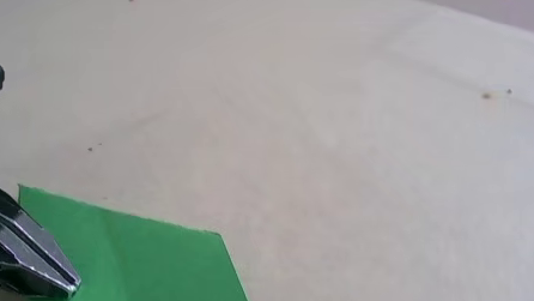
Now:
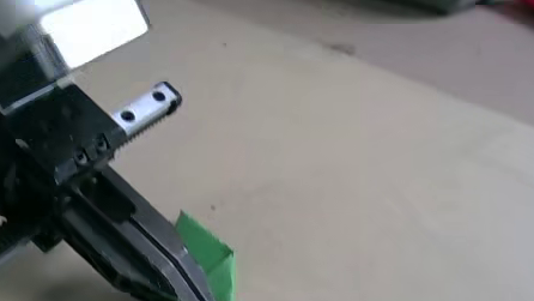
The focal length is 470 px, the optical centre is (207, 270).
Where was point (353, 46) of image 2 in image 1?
out of view
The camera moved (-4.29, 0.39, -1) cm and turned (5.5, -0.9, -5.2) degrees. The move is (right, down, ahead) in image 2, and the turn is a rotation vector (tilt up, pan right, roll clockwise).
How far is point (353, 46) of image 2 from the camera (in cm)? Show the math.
In image 1: out of view, so can't triangulate
Estimated depth ≈ 30.6 cm
